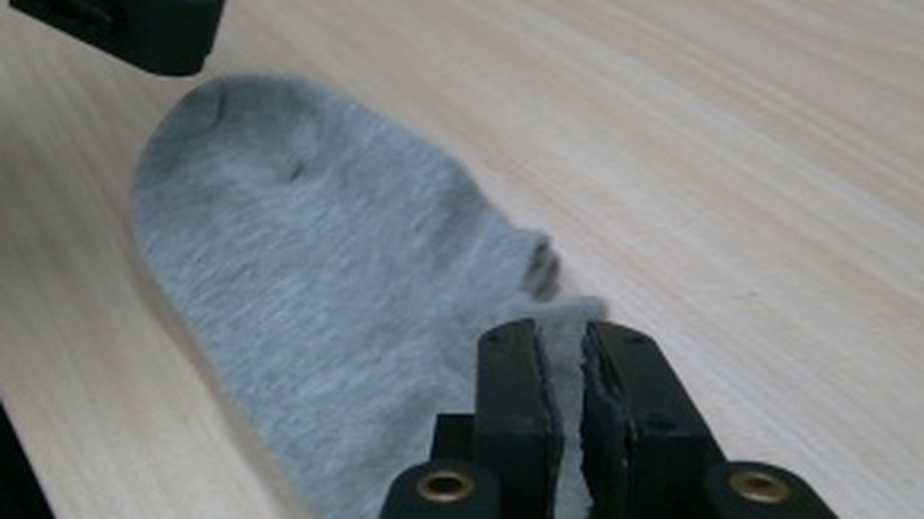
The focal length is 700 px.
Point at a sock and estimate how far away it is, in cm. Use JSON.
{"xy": [348, 348], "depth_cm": 16.9}
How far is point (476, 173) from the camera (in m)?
0.207
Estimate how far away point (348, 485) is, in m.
0.148
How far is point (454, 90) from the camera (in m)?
0.227
